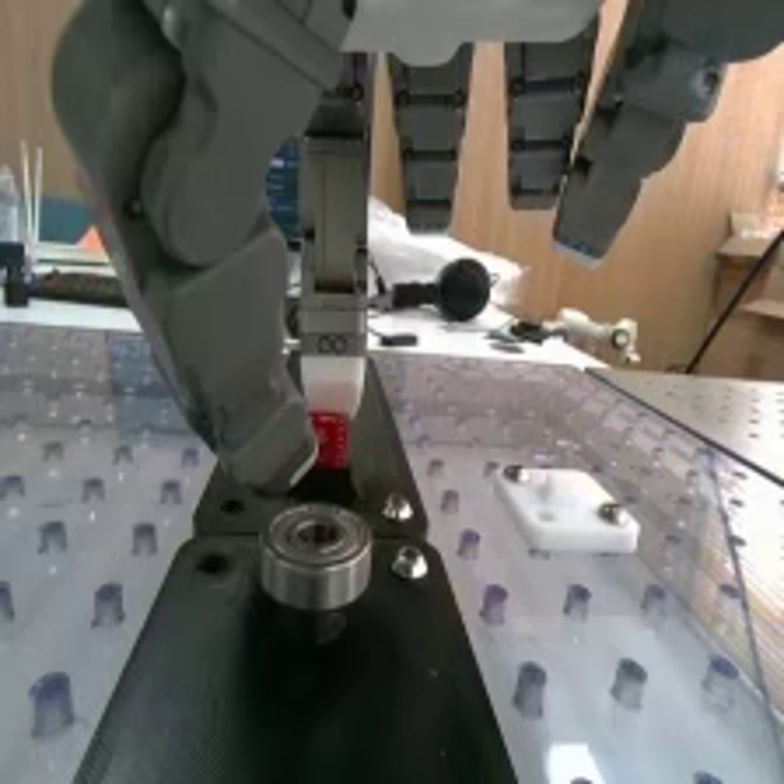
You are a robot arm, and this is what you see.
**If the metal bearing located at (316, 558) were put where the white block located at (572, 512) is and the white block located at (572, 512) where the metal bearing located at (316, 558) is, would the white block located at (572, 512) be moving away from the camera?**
No

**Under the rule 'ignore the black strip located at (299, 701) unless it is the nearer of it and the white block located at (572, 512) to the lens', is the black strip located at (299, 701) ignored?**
No

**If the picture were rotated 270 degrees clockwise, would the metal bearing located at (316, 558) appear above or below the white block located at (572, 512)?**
Below

